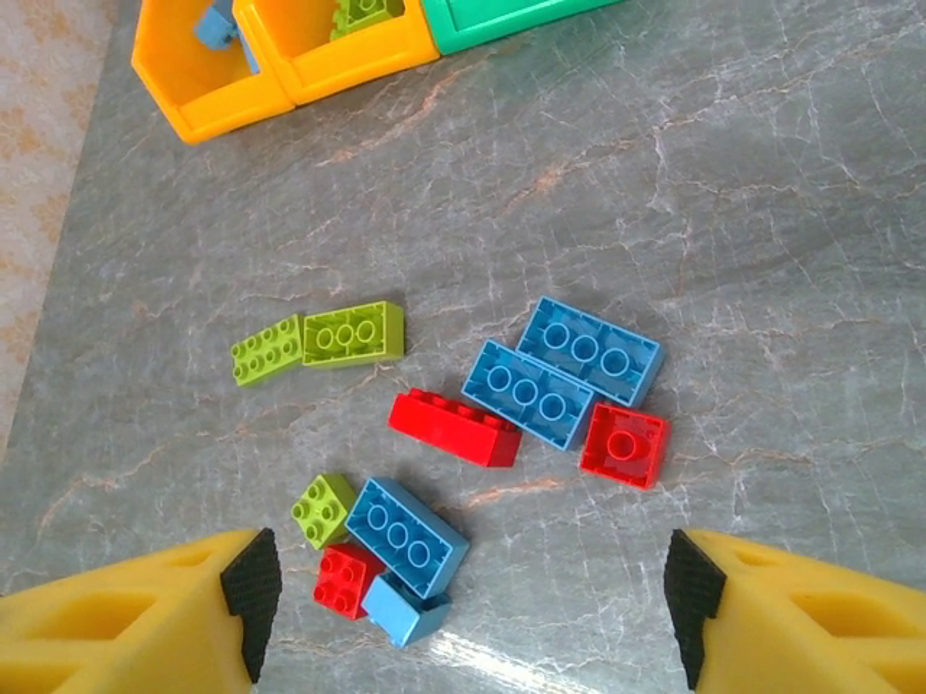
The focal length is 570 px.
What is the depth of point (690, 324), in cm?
27.0
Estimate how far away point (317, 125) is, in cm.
42.5
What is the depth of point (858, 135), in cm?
25.1
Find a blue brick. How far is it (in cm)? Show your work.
Location: (420, 548)
Opposite edges: (359, 497), (452, 576)
Size in the image = √((452 - 359)² + (576 - 497)²) = 122 px
Actual size ≈ 6.7 cm
Depth = focal length × actual size / size in the image = 570 × 6.7 / 122 = 31.3 cm
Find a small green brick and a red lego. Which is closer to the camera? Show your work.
Small green brick: at (320, 512), depth ≈ 32.6 cm
Red lego: at (481, 437), depth ≈ 27.7 cm
Depths: 27.7 < 32.6
Closer to the camera: red lego
